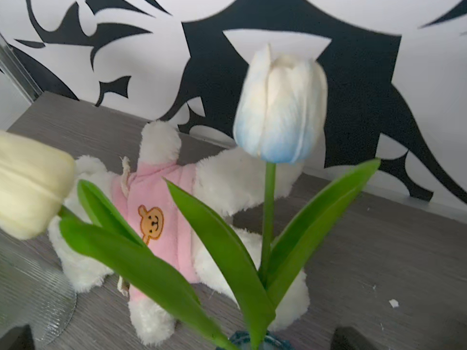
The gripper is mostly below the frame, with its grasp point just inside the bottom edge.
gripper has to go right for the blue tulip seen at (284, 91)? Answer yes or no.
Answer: yes
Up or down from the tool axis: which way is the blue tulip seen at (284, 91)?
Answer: up
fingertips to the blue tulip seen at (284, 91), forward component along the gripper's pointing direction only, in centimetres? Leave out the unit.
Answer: 5.7
